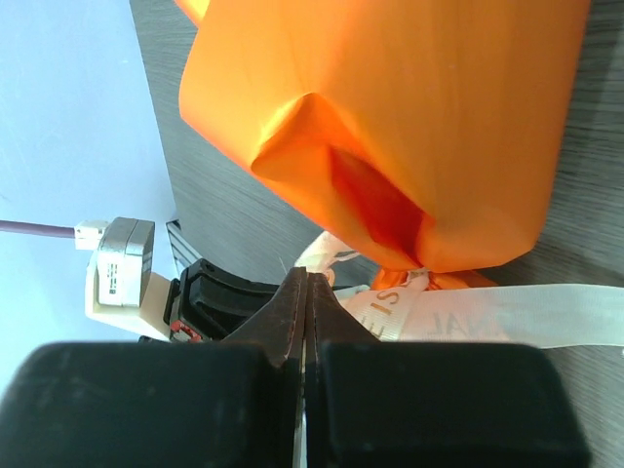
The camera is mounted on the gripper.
* **straight-line distance the surface at <412, 152> to the surface at <383, 113> (centimeters):** 1.5
* **distance camera to the surface at <483, 18> (centimeters):** 9.1
* **camera-to-surface at <190, 197> distance (centimeters):** 54.9
* **the surface at <288, 352> z distance from camera (centimeters):** 7.0
* **distance from camera to the surface at <412, 152> (centimeters):** 10.4
* **distance camera to the surface at <105, 128> (centimeters):** 57.5
